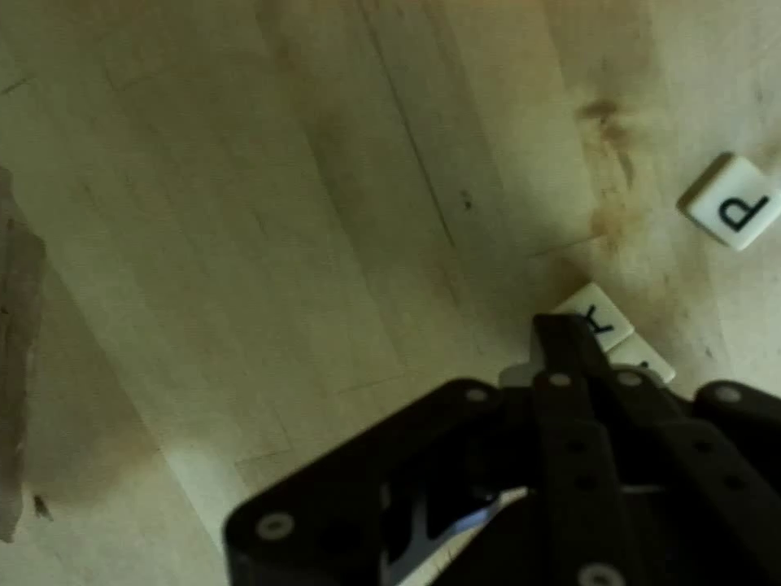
Any idea how wide the tile at (735, 204) is? -> 2.1 cm
